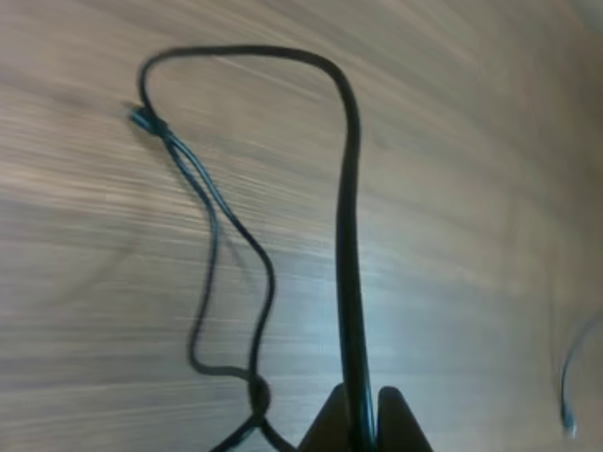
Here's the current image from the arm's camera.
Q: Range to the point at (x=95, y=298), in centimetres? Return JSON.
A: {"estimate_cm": 27.7}
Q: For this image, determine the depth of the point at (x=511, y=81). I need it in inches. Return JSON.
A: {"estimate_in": 21.3}
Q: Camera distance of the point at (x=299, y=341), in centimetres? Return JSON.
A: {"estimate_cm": 35.4}
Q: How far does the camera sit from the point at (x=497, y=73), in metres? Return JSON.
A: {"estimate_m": 0.524}
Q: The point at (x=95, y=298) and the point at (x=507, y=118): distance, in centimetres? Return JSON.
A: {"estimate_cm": 43.0}
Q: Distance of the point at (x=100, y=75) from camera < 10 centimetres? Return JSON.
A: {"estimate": false}
